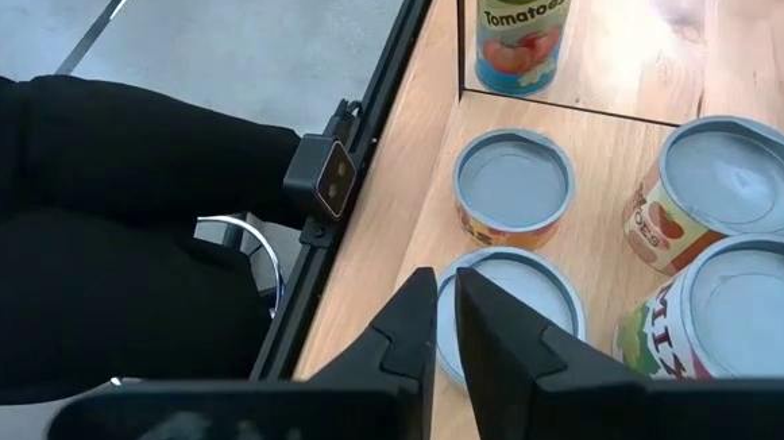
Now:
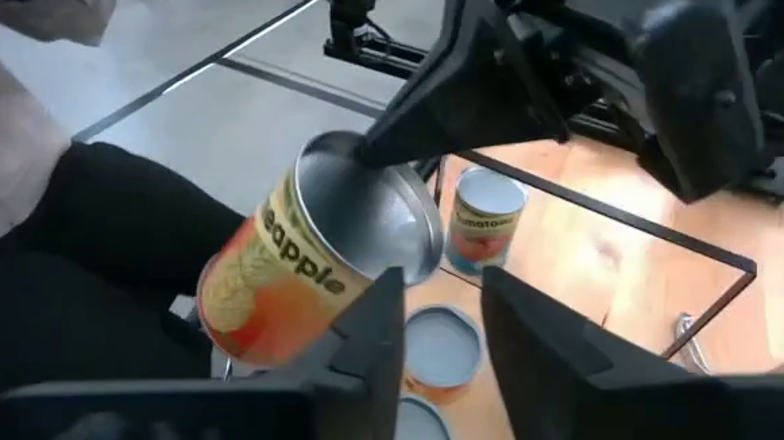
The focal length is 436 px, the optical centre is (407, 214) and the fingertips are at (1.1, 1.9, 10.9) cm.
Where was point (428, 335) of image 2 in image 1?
[494, 172]
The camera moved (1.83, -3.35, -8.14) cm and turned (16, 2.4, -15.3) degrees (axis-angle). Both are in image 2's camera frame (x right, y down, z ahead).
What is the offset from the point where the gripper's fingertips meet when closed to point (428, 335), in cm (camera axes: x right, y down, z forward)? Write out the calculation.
In image 1: (494, 172)
Lens distortion: small
Without the rotation = (494, 172) rotated by (-16, -2.4, 15.3) degrees = (468, 316)
Shift in x = 468 - 428 = 40 px
Pixels from centre = 468 - 407 = 61 px
Depth = (focal length × move right - pixels from centre × move ahead) / shift = (436 × 1.83 - 61 × (-8.14)) / 40 = (797.88 - (-496.54)) / 40 = 1294.42 / 40 = 32.4 cm
Right of the camera = (x - centre x) × depth / focal length = (428 - 407) × 32.4 / 436 = 1.6 cm
Down from the camera = (y - centre y) × depth / focal length = (335 - 214) × 32.4 / 436 = 9.0 cm
From the fingertips = (right, down, depth) - fingertips = (1.6, 9.0, 32.4) - (1.1, 1.9, 10.9) = (0.5, 7.1, 21.5) cm
Between the fingers? no
